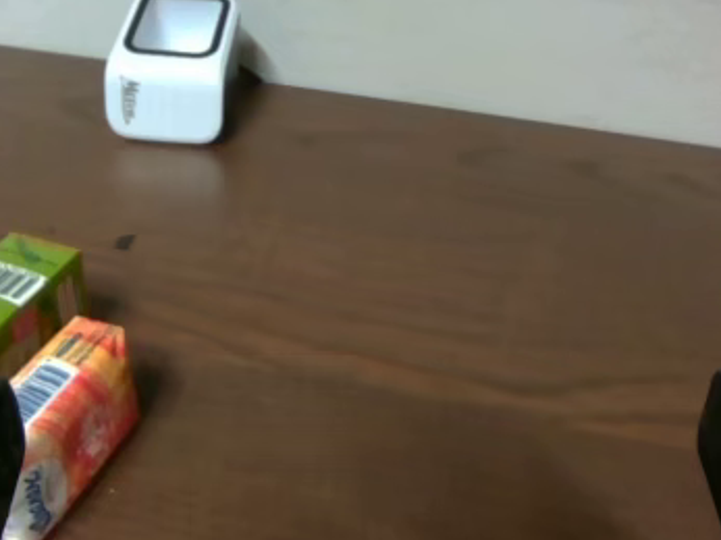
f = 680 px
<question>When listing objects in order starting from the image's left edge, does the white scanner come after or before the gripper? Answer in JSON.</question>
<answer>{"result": "before"}</answer>
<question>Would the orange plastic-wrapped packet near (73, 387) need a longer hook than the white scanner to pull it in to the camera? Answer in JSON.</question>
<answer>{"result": "no"}</answer>
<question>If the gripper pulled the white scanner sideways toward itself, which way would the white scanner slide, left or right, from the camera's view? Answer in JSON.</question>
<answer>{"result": "right"}</answer>
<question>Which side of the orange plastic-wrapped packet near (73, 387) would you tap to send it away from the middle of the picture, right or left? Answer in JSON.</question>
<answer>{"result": "right"}</answer>
